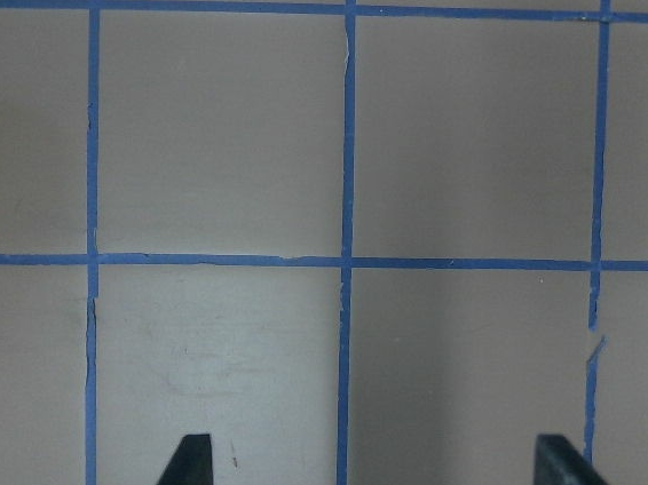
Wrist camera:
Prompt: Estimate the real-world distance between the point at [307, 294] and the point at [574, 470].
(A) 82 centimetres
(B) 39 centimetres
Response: B

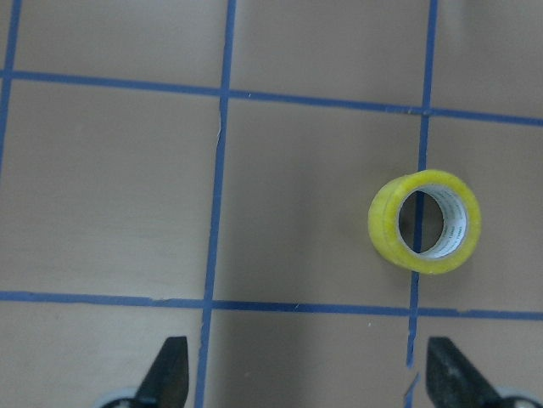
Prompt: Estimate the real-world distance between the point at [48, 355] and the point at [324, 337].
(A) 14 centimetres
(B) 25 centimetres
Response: B

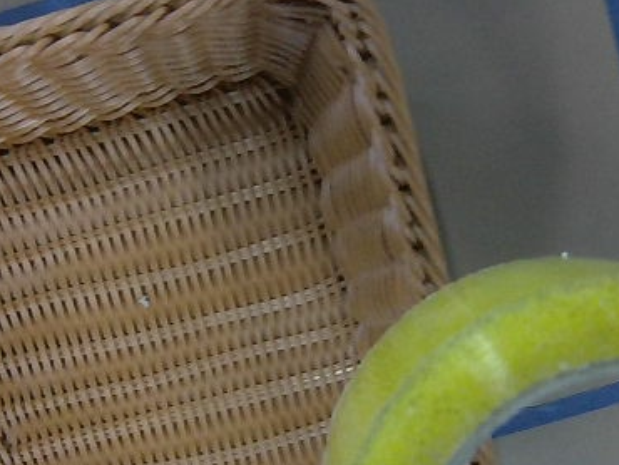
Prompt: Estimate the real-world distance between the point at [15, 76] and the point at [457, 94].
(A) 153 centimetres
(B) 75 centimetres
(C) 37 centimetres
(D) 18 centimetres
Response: D

